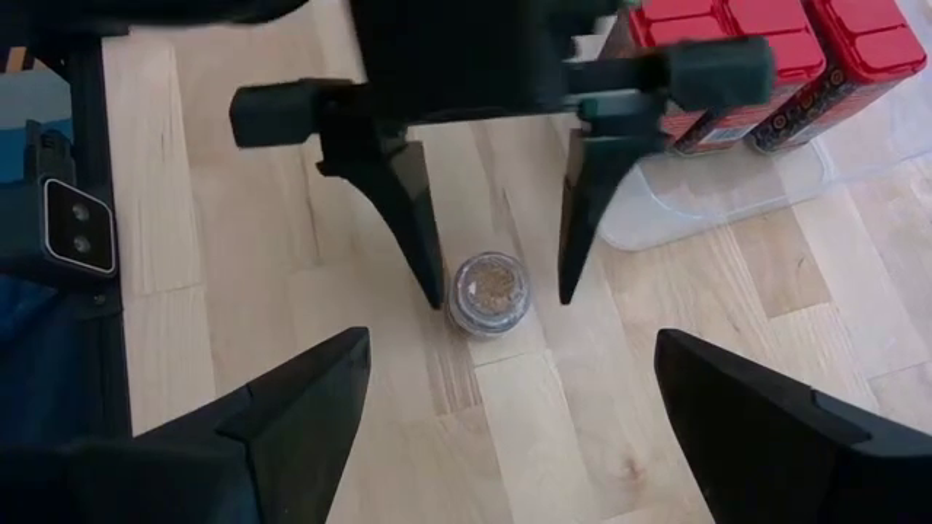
Wrist image vertical direction from the gripper's centerline for the red spice box seen at 871,48: Up
side shift to align with the red spice box seen at 871,48: Right: 20.4 centimetres
the small round spice jar along-axis offset from the gripper tips: 11.6 centimetres
